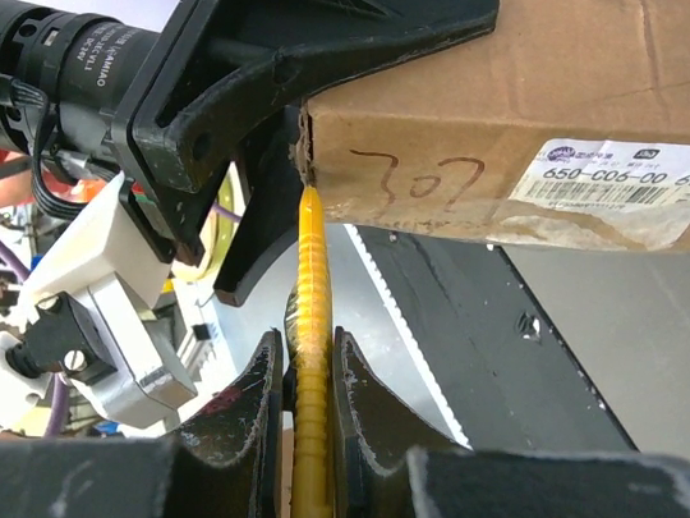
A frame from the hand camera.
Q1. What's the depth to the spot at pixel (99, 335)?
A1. 139 millimetres

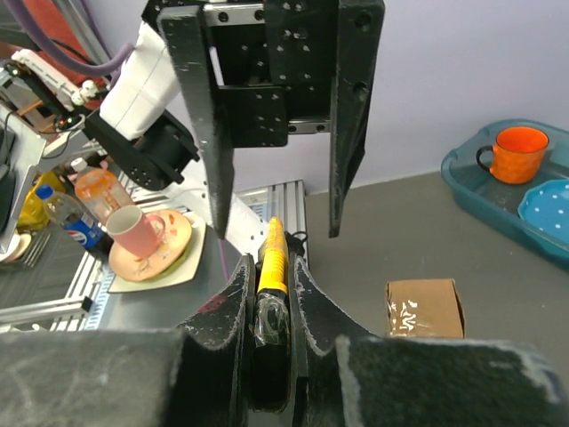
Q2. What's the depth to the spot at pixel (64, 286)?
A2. 2071 millimetres

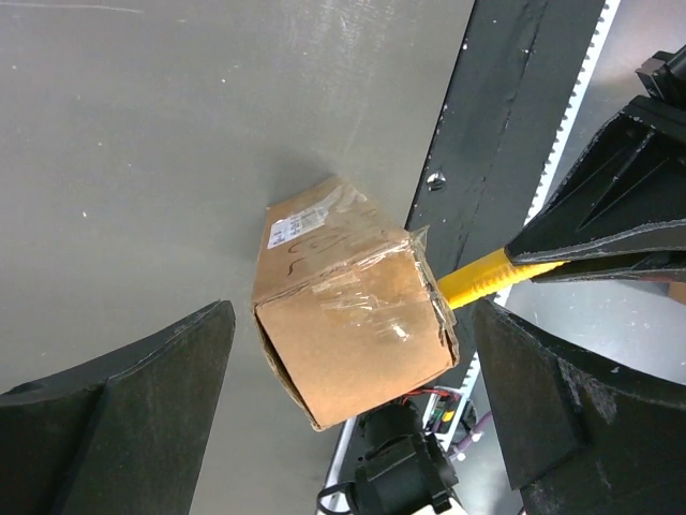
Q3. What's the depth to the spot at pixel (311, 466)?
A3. 472 millimetres

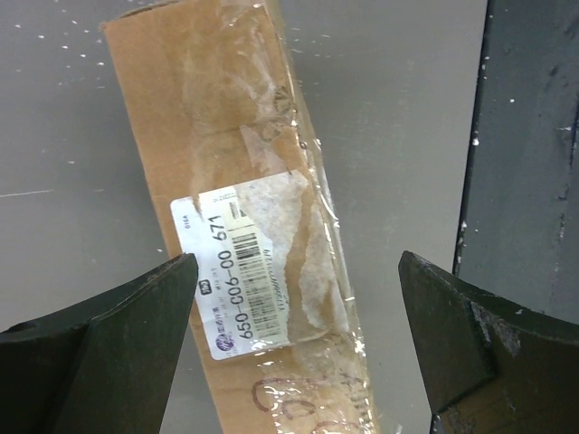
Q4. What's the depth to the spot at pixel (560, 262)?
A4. 227 millimetres

